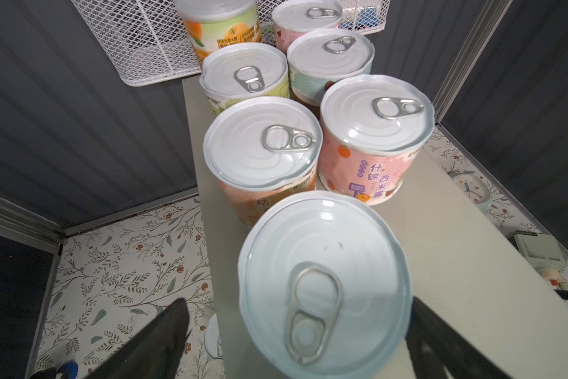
the carried tin at pixel (246, 69) lateral side vs the fingertips - Left
gripper-frame in-plane gripper move to the silver-lidded can at pixel (330, 54) - Right 1.3 inches, up 3.8 inches
tool tip to the carried tin at pixel (246, 69) along axis - 5.6 inches
the silver-lidded can at pixel (330, 54) approach depth from fingertips - 6.1 inches
